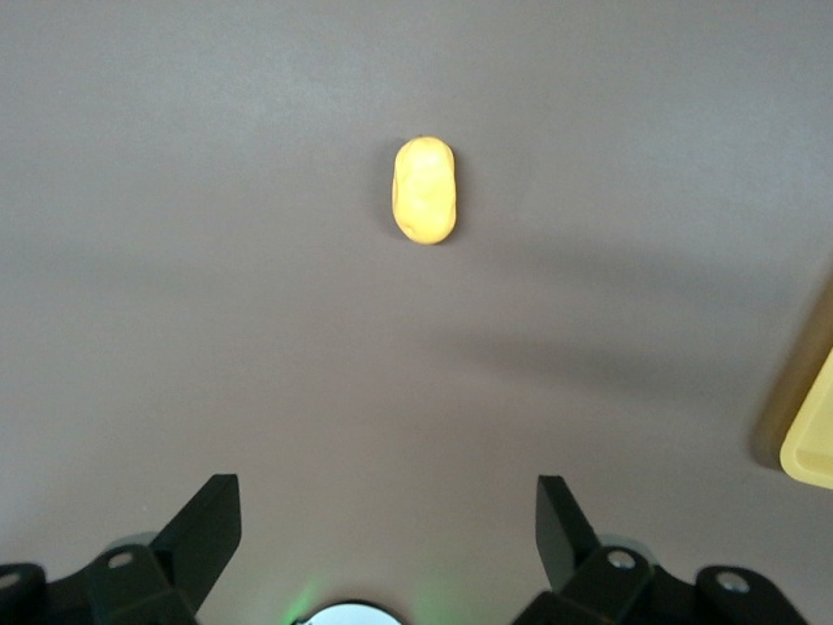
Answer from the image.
the potato horizontal side vs hand:
right
forward distance from fingertips along the gripper's axis to the potato:
26 centimeters
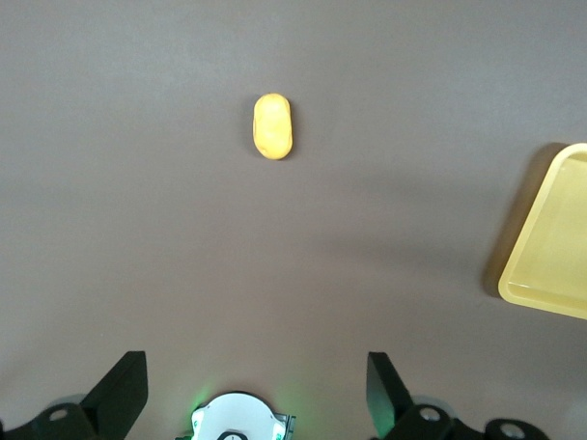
forward distance from fingertips along the gripper's axis to the potato:
36 centimeters
